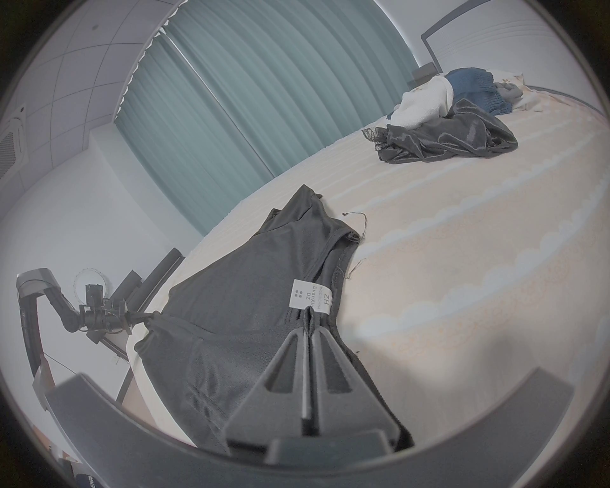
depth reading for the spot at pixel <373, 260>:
13.8 cm
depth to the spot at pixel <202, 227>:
227.8 cm
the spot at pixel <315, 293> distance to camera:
10.8 cm
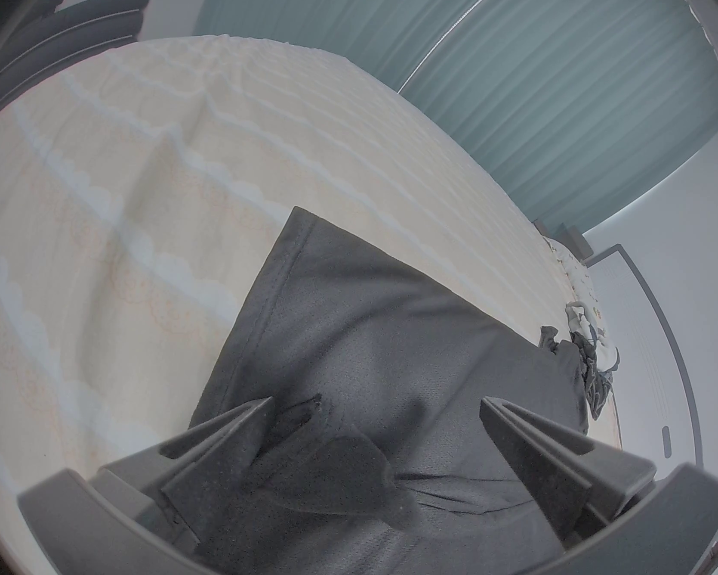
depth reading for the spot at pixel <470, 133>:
109.6 cm
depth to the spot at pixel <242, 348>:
9.9 cm
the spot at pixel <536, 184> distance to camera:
117.8 cm
